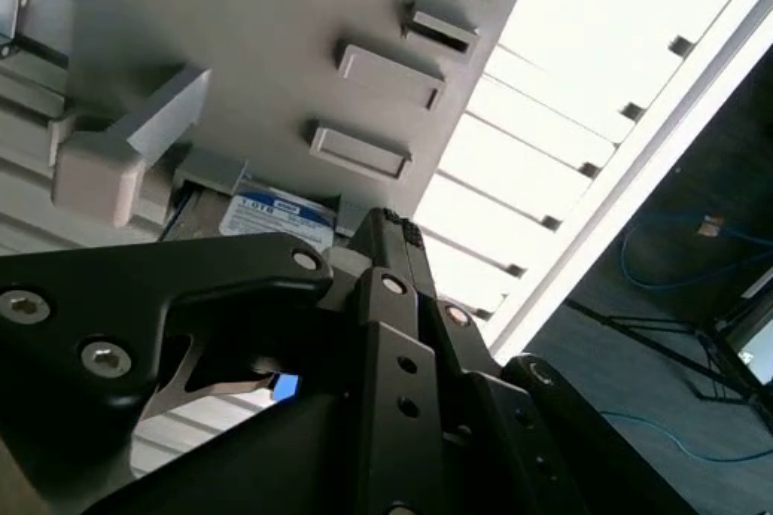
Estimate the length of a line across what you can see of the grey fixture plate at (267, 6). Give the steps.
Real span ≈ 22.3 cm
Edge pixels: (74, 22), (480, 74)
Span in pixels = √((480 − 74)² + (74 − 22)²) = 409 px
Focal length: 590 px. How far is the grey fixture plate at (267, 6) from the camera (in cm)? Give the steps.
Depth = focal length × real span / span in pixels = 590 × 22.3 / 409 = 32.2 cm
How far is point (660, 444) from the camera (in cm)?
158.3
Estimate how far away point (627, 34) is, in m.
0.31
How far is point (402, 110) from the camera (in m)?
0.33
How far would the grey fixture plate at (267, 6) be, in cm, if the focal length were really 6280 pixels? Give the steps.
Depth = focal length × real span / span in pixels = 6280 × 22.3 / 409 = 342.4 cm
